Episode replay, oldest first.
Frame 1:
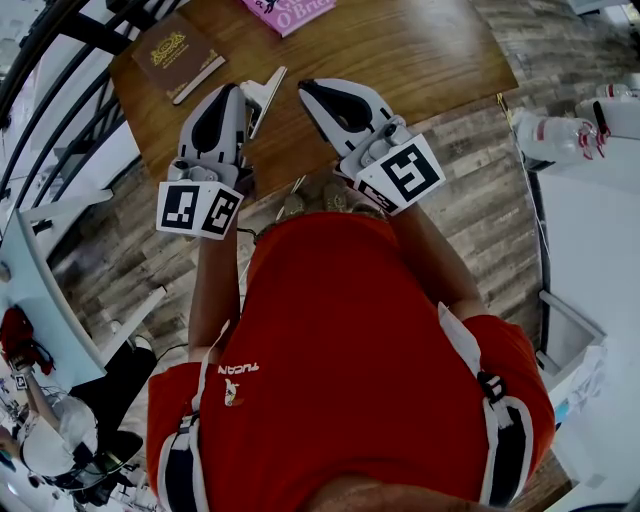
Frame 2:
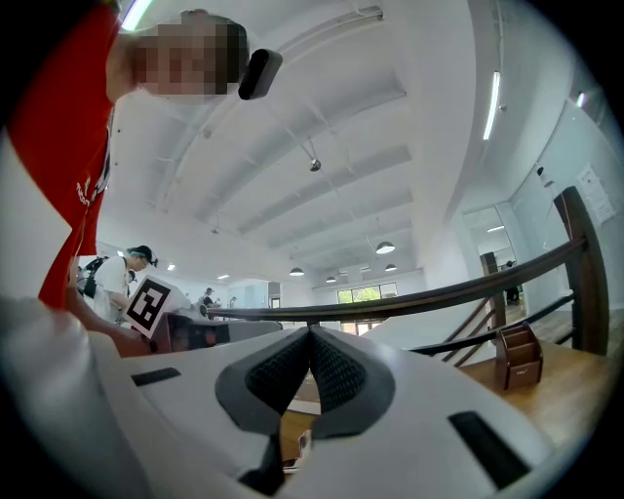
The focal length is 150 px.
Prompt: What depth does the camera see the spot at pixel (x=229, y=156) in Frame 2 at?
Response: 2.27 meters.

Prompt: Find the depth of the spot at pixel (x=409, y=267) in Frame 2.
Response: 6.24 meters.

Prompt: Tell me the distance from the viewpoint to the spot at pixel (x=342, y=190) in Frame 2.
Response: 3.55 meters.

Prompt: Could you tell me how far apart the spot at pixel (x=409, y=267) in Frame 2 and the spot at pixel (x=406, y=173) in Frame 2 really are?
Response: 4.78 meters.

